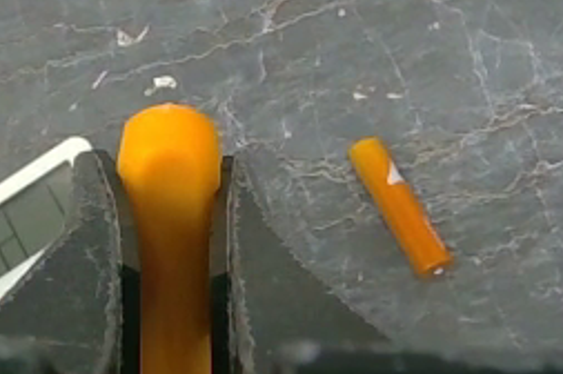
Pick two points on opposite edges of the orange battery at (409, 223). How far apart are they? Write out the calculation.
True size ≈ 4.3 cm
Edges: (360, 140), (438, 273)
Apparent size = √((438 − 360)² + (273 − 140)²) = 154 px
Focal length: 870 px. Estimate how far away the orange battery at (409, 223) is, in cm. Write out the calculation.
Depth = focal length × true size ÷ apparent size = 870 × 4.3 ÷ 154 = 24.3 cm
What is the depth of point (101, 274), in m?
0.102
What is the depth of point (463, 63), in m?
0.267
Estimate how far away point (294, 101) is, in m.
0.274
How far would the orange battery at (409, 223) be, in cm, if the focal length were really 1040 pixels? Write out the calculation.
Depth = focal length × true size ÷ apparent size = 1040 × 4.3 ÷ 154 = 29.0 cm
